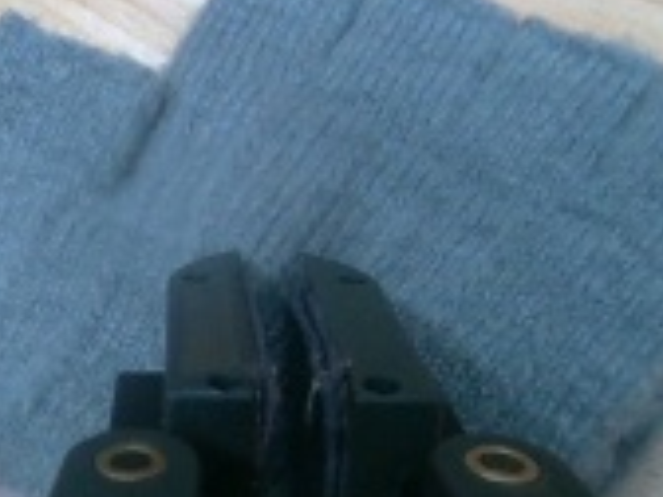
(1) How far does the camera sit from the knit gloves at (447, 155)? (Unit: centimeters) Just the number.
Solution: 10.5
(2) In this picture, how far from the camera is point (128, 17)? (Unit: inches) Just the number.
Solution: 6.4
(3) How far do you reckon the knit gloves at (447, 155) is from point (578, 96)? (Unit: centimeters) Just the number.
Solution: 1.6
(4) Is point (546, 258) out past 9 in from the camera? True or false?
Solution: False.
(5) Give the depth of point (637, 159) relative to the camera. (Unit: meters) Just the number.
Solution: 0.102
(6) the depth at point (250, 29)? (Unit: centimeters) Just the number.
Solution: 11.8
